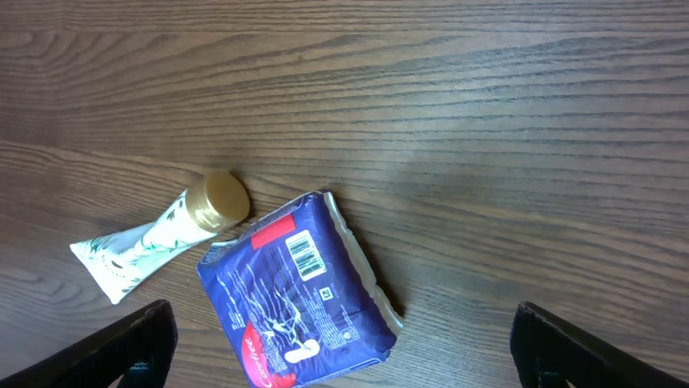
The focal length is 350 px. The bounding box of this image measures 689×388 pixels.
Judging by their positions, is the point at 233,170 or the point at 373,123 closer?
the point at 373,123

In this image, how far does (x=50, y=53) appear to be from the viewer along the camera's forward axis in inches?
14.83

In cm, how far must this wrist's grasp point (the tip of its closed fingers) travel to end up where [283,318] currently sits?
16.7

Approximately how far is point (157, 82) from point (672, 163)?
16.31 inches

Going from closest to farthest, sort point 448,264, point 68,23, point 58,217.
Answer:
point 448,264
point 68,23
point 58,217

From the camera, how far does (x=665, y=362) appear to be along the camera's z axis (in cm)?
23.4

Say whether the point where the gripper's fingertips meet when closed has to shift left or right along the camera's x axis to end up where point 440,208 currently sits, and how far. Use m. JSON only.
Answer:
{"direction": "right", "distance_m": 0.076}

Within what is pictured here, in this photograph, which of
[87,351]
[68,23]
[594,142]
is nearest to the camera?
[87,351]

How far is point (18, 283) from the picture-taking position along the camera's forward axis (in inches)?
17.56

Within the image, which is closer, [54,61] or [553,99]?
[553,99]

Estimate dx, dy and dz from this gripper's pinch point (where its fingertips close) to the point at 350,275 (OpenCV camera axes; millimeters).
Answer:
(7, 24, 152)

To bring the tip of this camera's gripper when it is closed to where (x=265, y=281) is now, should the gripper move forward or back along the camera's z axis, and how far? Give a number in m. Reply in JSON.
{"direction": "forward", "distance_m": 0.157}

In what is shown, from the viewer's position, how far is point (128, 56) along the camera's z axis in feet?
1.127

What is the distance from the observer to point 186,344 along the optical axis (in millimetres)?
368

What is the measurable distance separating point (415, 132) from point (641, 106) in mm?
143

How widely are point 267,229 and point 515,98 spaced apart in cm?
19.7

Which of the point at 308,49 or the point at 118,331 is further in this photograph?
the point at 308,49

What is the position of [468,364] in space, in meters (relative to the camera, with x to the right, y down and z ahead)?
(0.101, 0.137, 0.276)

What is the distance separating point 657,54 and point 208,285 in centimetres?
34.6

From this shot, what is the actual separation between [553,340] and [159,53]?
375mm

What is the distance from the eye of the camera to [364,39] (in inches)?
10.60

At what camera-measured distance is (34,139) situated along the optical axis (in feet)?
1.316

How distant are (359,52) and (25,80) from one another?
394 millimetres

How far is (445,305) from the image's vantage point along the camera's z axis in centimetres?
27.5

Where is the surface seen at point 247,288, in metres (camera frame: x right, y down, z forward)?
(-0.071, 0.072, 0.261)

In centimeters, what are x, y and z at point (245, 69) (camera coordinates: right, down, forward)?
(-8.3, -10.7, 30.5)

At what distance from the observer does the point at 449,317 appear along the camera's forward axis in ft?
0.905
